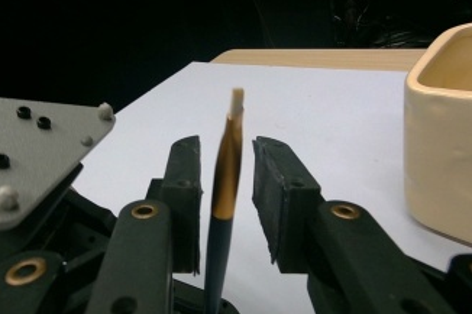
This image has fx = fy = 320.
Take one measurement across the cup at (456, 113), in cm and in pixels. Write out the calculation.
Real span ≈ 13.0 cm
Edge pixels: (456, 26), (456, 239)
Apparent span = 239 − 26 = 213 px
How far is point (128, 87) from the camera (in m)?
1.322
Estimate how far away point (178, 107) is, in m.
0.503
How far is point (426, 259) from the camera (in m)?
0.197
